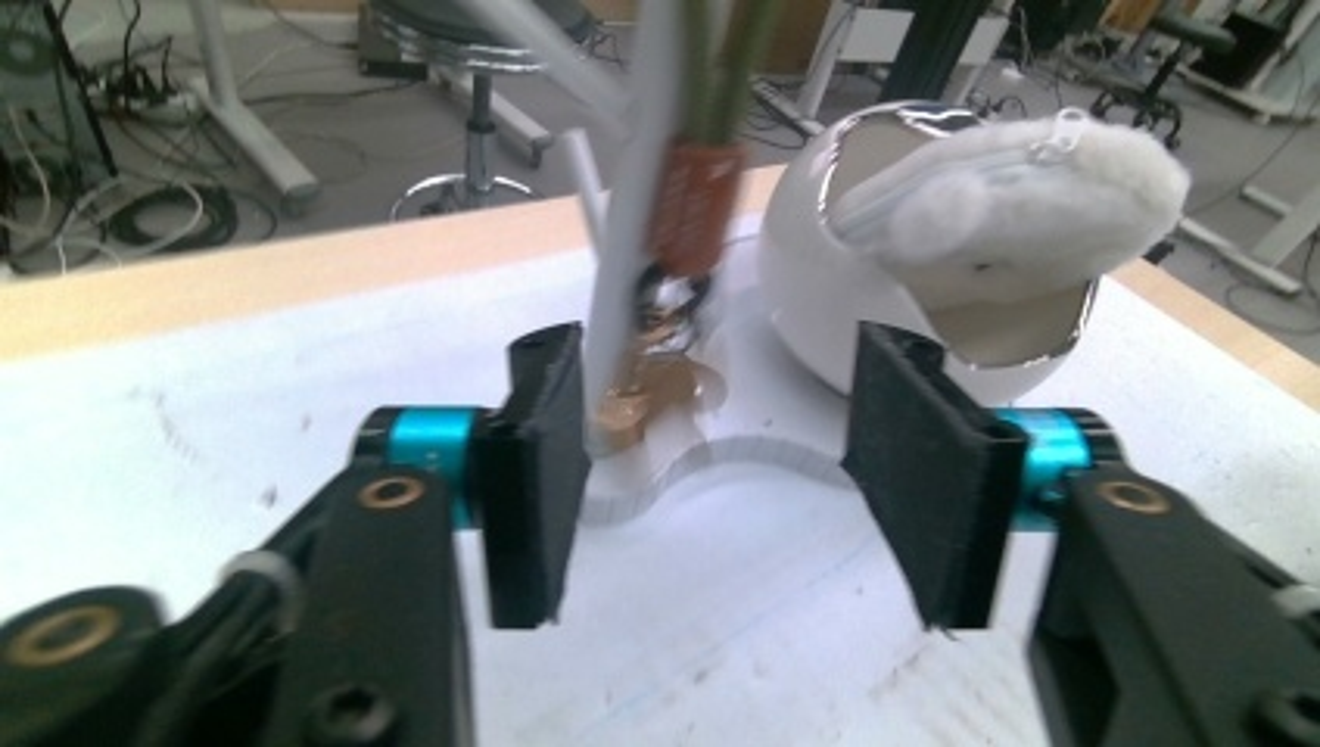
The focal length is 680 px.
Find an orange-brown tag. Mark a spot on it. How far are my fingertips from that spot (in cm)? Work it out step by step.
Where the fingertips would meet: pixel (718, 418), depth ≈ 11.4 cm
Orange-brown tag: pixel (702, 166), depth ≈ 16.5 cm
Forward = object depth - fingertip depth = 16.5 - 11.4 = 5.1 cm
Right of the fingertips ≈ 0.1 cm
Down from the fingertips ≈ -5.8 cm
Straight-line distance = sqrt(forward^2 + right^2 + down^2) = sqrt(5.1^2 + 0.1^2 + (-5.8)^2) = 7.7 cm
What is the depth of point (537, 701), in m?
0.192
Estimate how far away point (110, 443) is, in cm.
22.0
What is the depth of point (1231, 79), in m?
3.484
